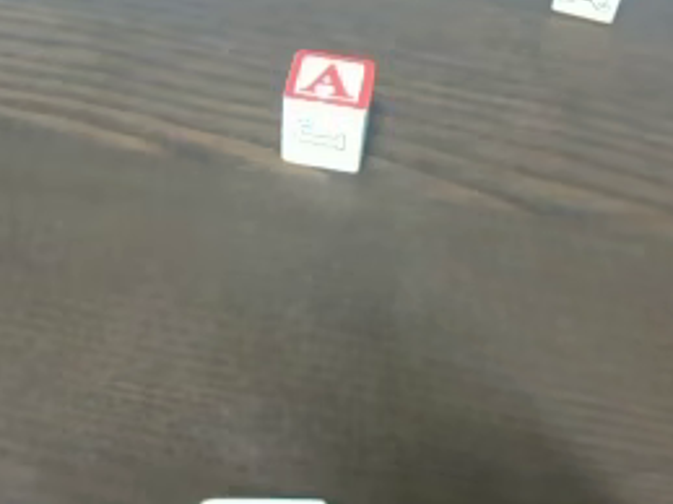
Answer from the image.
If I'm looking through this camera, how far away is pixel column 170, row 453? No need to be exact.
24 centimeters

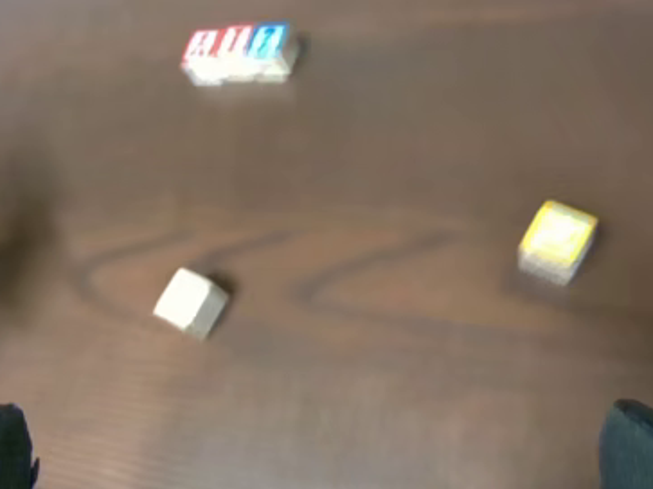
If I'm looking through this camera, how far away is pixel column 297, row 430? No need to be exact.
36 centimeters

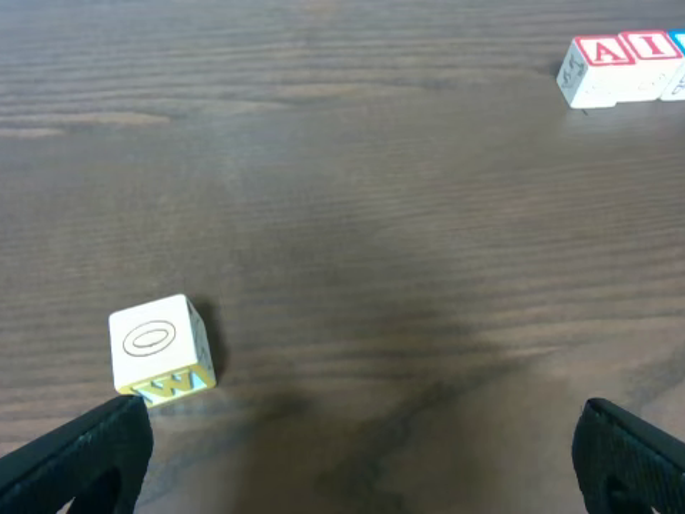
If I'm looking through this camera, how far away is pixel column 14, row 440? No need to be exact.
18 centimeters

